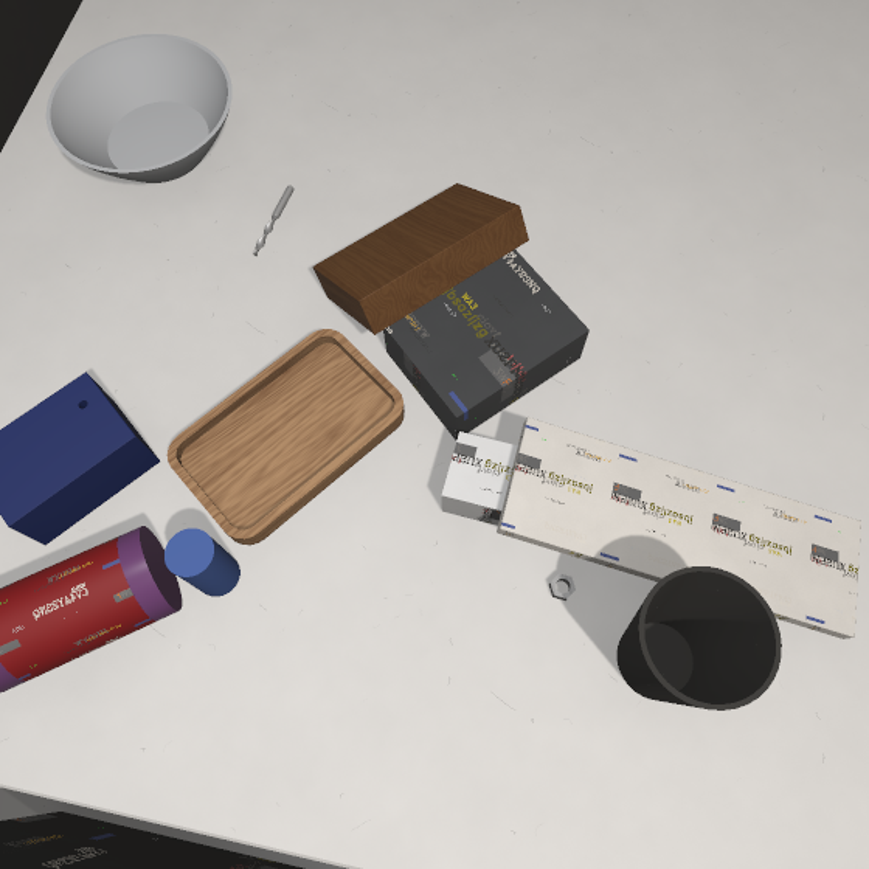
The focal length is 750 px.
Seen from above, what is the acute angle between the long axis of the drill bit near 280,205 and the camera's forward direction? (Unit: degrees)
22
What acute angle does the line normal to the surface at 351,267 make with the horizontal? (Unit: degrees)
59
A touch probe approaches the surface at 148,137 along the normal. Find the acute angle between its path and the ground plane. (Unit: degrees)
90
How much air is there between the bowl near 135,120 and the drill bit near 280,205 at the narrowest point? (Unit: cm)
7.0
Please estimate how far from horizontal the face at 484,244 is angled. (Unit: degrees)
59
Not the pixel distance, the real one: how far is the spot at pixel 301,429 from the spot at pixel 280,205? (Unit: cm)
21.8
